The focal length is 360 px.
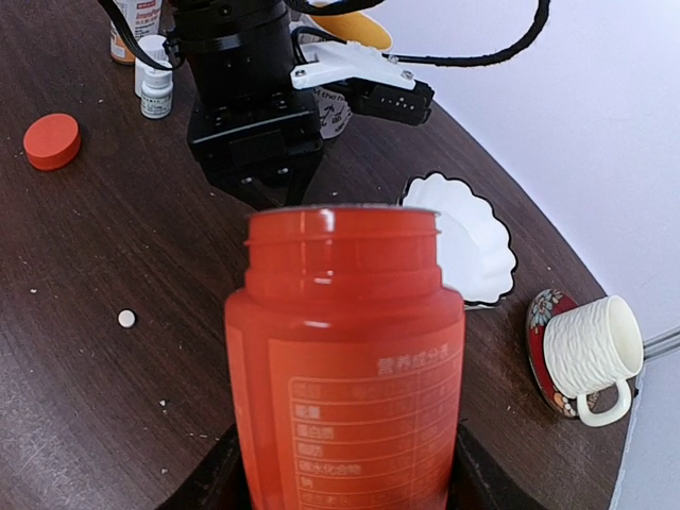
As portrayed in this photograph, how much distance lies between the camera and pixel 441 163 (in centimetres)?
43.2

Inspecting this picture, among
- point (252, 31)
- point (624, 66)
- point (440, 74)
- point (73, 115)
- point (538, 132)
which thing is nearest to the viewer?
point (252, 31)

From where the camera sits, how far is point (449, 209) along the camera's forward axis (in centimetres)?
36.0

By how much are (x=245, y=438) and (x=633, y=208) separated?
0.589 m

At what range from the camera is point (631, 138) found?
37.9 centimetres

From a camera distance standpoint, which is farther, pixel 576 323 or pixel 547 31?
pixel 547 31

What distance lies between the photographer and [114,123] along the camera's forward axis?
10.58 inches

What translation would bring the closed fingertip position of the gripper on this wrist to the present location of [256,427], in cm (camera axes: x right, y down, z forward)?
(-1.9, -2.0, -2.9)

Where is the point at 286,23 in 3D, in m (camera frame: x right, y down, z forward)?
(-0.030, -0.116, 0.157)

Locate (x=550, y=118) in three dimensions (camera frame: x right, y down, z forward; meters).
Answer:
(0.300, -0.195, 0.442)

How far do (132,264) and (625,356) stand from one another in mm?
472

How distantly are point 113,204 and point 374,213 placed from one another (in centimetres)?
25.8

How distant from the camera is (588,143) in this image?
425 mm

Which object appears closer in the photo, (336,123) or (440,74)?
(336,123)

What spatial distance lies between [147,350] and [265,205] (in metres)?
0.123

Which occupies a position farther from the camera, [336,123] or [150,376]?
[336,123]

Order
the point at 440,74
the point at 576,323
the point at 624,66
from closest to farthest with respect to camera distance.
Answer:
the point at 576,323, the point at 624,66, the point at 440,74

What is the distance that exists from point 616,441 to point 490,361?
10.88 inches

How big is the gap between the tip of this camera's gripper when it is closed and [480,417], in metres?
0.244

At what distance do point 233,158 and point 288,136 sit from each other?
3.1 cm

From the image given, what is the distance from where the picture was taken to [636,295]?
1.563ft

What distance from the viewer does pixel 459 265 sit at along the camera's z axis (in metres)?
0.341

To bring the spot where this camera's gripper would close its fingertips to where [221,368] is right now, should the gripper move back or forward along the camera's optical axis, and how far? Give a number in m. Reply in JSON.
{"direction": "forward", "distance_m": 0.130}

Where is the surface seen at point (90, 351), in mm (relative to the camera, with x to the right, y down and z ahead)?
(-165, 64, 187)

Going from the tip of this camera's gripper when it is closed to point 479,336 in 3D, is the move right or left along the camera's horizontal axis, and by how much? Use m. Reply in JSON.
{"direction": "right", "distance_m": 0.128}

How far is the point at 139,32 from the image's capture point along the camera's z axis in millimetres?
275

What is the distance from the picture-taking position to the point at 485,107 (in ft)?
1.626
